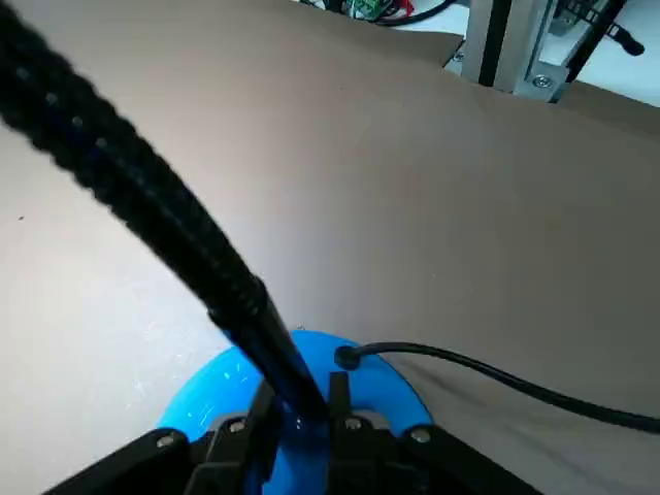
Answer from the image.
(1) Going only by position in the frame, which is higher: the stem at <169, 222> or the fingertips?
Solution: the stem at <169, 222>
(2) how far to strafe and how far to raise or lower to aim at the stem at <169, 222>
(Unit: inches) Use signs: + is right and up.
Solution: (-0.6, +2.7)
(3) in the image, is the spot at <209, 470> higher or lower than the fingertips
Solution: lower
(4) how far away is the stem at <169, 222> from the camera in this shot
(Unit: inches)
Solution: 2.2
